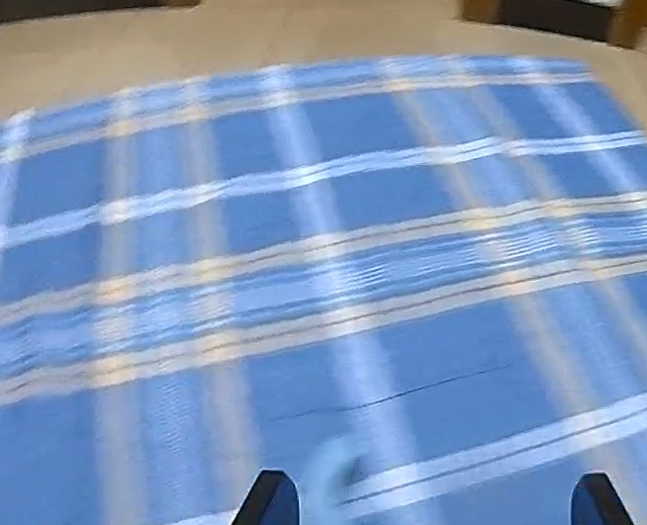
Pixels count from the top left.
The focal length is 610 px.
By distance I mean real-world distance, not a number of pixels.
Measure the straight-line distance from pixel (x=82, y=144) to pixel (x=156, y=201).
7 centimeters

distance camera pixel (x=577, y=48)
157 centimeters

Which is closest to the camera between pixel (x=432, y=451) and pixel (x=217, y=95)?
Pixel (x=432, y=451)

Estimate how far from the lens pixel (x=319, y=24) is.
163 centimeters

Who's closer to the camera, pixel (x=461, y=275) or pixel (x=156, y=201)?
Pixel (x=461, y=275)

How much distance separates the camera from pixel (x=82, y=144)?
30 centimeters

